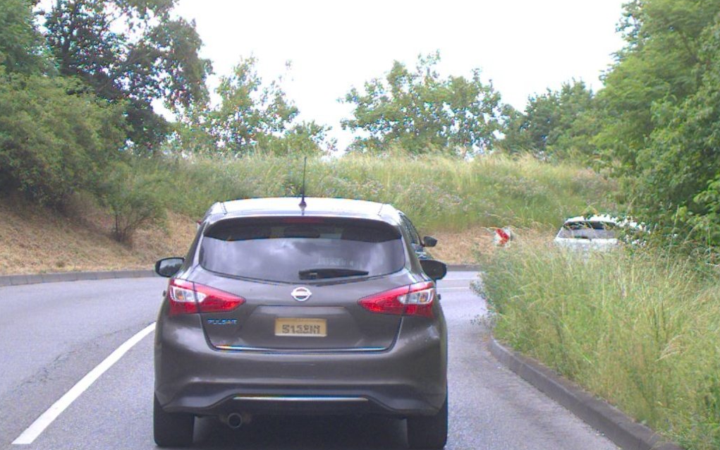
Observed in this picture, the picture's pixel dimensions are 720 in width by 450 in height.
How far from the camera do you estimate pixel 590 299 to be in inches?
814

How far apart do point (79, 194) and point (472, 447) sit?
37.6m

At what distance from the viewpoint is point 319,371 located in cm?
1354

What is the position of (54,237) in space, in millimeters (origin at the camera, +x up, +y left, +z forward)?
(-247, 6130, 48344)

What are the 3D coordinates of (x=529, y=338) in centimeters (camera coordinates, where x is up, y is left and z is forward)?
(-110, -165, 2357)

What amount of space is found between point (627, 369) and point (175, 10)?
4513 cm

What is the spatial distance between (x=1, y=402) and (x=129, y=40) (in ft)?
144

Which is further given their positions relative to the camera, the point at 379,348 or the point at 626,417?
the point at 626,417

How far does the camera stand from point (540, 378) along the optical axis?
20.8m

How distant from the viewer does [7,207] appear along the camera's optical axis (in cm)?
4822

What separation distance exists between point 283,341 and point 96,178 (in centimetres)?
3759

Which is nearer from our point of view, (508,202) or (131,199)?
(131,199)

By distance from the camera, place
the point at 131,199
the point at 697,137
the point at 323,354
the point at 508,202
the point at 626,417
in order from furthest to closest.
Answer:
1. the point at 508,202
2. the point at 131,199
3. the point at 697,137
4. the point at 626,417
5. the point at 323,354

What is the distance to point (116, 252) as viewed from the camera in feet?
164

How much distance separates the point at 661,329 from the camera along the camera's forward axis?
16.2m

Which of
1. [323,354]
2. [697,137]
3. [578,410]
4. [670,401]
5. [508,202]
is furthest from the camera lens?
[508,202]

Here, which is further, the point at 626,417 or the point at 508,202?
the point at 508,202

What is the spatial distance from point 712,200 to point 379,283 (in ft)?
44.5

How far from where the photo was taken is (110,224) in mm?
52168

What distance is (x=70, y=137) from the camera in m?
48.3

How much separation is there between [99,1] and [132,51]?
150 cm

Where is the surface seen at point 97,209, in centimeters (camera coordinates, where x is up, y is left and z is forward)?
(32, 570, 5228)

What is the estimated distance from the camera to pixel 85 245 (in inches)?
1934
